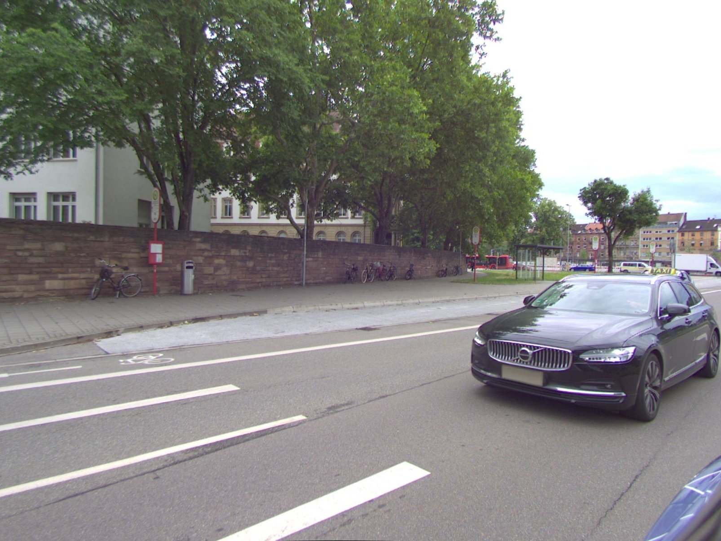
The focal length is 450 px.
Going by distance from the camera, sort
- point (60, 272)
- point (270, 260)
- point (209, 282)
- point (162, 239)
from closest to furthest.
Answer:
point (60, 272) → point (162, 239) → point (209, 282) → point (270, 260)

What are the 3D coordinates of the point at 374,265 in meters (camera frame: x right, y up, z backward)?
(0.79, 0.31, -27.23)

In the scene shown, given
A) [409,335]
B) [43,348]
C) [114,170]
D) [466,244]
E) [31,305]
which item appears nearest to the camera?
[43,348]

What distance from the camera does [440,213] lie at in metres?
37.0

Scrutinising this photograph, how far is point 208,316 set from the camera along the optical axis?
11489 mm

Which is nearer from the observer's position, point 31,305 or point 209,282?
point 31,305

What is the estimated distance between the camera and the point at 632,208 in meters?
52.0

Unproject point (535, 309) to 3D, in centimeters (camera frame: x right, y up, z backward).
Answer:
(225, -48, -589)

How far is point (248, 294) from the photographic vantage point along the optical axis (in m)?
16.2

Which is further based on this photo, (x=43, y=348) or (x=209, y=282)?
(x=209, y=282)

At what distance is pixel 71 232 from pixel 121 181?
1034 centimetres

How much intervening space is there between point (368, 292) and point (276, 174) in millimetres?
6442

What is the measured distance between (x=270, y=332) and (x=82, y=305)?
5.87 metres

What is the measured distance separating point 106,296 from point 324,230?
1929 inches

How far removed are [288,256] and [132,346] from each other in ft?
41.4

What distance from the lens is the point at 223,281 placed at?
1754cm

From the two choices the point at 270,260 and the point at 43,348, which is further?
the point at 270,260

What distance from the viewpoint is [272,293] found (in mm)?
16833

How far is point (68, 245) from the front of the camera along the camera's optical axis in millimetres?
12999

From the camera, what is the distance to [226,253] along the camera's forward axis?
17652 mm

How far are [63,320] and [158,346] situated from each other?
123 inches

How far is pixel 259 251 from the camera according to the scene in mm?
19076

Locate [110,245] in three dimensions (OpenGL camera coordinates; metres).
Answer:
(-8.02, 0.77, -13.96)
